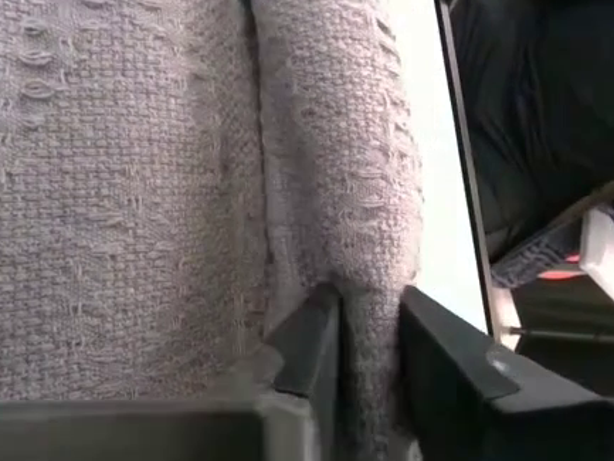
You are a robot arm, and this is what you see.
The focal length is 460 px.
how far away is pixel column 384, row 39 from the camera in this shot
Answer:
I'd say 0.100 meters.
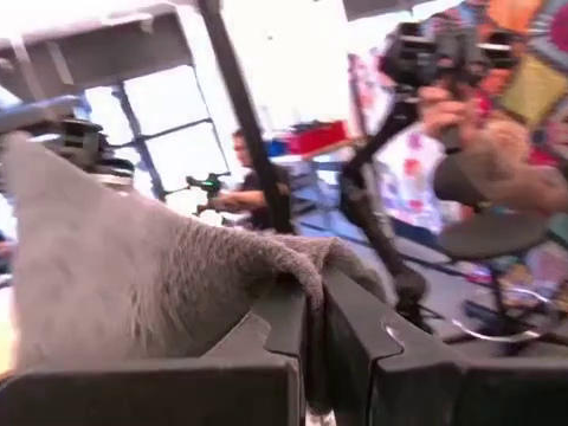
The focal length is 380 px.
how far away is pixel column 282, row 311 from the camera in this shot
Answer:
I'd say 0.074 meters.
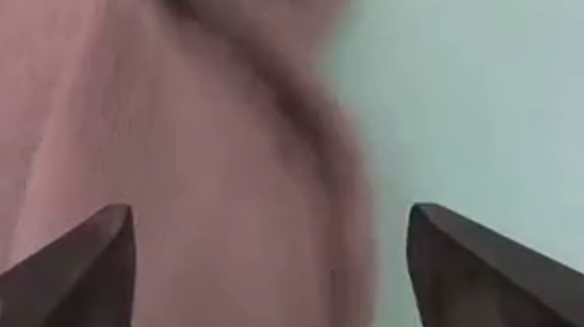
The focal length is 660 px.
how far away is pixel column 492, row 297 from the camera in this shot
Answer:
I'd say 0.084 meters.
